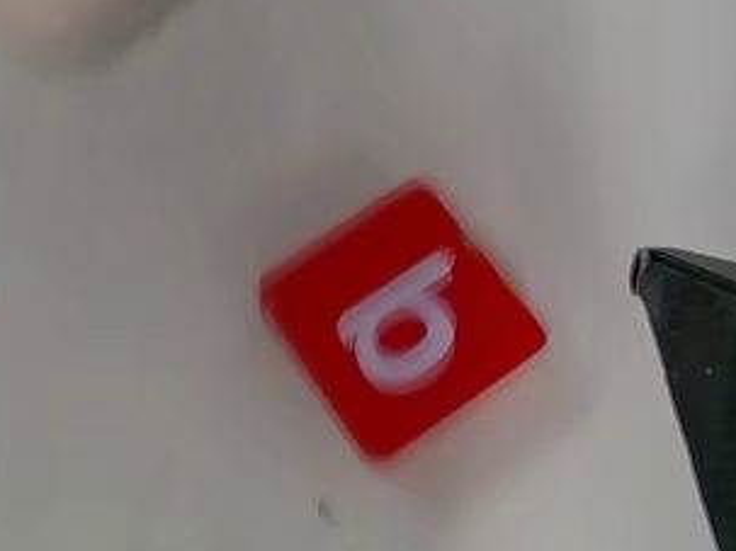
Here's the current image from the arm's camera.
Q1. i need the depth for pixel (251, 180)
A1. roughly 17.2 centimetres

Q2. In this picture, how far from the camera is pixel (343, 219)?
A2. roughly 17.0 centimetres

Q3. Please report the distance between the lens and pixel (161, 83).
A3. roughly 17.8 centimetres

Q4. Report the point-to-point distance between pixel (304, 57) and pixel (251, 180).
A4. roughly 2.7 centimetres

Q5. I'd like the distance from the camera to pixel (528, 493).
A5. roughly 15.8 centimetres

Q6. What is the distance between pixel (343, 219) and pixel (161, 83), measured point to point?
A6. roughly 4.5 centimetres

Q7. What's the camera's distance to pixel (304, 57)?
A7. roughly 18.0 centimetres

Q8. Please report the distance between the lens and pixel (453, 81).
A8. roughly 17.9 centimetres

